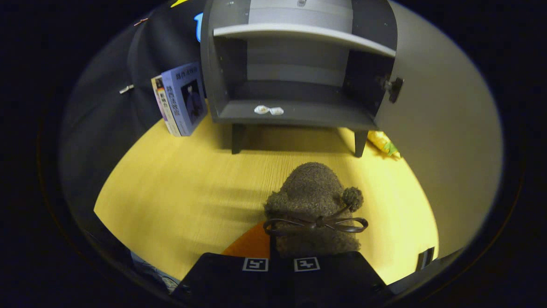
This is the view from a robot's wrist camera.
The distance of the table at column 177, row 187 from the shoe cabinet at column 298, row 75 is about 19.9 inches.
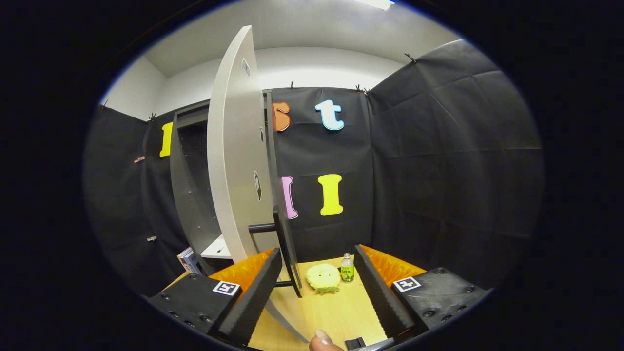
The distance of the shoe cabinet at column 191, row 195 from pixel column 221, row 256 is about 12.0 inches.
